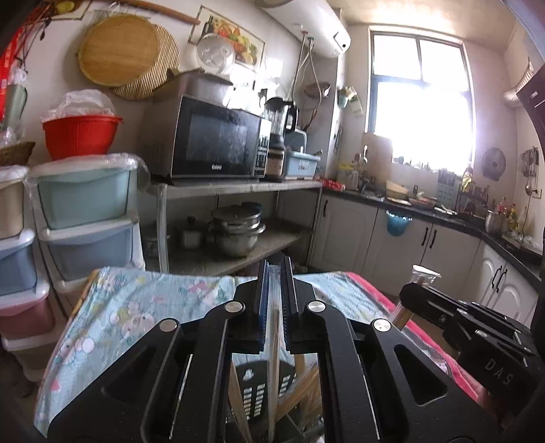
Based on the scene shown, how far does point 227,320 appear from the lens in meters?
0.07

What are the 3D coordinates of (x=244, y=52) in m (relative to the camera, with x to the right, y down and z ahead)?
(-0.173, -1.040, 1.022)

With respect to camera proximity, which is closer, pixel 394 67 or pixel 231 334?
pixel 231 334

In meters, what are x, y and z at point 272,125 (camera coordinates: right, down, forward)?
(0.004, -0.453, 0.974)

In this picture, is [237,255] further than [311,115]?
No

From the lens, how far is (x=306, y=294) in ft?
0.29

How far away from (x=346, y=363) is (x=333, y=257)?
156.6 centimetres

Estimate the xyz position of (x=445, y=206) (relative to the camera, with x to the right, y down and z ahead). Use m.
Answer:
(1.481, -0.093, 1.345)

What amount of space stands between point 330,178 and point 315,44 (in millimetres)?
1222

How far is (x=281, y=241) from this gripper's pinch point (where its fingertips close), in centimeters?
111.7

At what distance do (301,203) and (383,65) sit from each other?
1.78 metres

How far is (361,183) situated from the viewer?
4.854 ft

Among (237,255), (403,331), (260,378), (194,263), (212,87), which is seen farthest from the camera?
(237,255)

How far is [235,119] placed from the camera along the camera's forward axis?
2.353 feet

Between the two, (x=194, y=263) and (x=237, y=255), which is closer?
(x=194, y=263)

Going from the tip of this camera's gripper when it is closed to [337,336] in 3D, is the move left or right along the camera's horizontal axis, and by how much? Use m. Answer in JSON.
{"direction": "right", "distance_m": 0.022}

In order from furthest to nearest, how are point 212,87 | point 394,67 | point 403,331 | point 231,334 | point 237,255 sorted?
point 394,67
point 237,255
point 212,87
point 403,331
point 231,334

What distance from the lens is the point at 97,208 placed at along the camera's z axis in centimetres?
42.2

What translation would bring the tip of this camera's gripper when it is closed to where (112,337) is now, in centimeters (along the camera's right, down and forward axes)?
(-29.6, 18.8, 12.6)

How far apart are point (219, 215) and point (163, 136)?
0.45 meters

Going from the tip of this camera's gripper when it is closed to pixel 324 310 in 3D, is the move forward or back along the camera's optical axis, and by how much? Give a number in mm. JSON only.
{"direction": "back", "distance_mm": 57}

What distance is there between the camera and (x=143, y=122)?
2.244 feet

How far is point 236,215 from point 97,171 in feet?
2.07

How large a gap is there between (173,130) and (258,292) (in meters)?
0.60

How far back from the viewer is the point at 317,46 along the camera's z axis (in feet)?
4.19

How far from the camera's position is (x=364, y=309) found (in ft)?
1.53

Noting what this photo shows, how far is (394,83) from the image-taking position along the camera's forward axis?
154.8 centimetres
